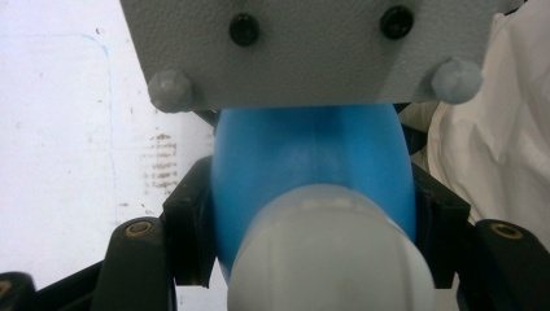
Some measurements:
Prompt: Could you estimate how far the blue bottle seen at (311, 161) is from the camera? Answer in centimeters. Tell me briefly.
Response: Its depth is about 7.1 cm.

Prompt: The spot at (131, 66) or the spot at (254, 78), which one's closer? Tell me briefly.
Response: Pretty sure it's the spot at (254, 78).

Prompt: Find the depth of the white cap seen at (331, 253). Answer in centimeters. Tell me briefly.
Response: The depth is 5.3 cm.

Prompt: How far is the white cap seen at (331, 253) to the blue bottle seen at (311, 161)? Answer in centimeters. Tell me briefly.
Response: Somewhere around 2.5 cm.

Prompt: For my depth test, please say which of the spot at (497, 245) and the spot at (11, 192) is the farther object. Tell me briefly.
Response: The spot at (11, 192) is further away.

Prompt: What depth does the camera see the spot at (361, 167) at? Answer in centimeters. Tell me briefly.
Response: I'd say 7.3 cm.

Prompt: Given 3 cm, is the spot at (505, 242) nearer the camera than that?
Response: No.

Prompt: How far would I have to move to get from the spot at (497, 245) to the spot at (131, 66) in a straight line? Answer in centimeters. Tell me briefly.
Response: Approximately 35.4 cm.

